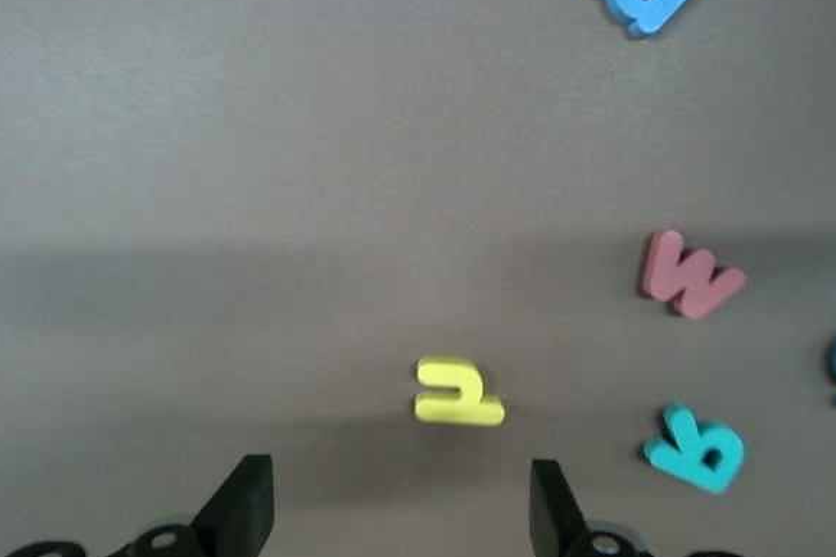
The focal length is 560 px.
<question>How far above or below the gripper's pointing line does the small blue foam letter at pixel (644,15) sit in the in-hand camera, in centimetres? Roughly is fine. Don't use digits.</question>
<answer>up: fifteen centimetres</answer>
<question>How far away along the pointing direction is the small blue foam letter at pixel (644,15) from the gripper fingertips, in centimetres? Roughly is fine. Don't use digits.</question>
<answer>three centimetres</answer>
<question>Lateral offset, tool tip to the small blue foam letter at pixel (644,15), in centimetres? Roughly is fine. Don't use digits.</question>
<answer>right: eight centimetres</answer>
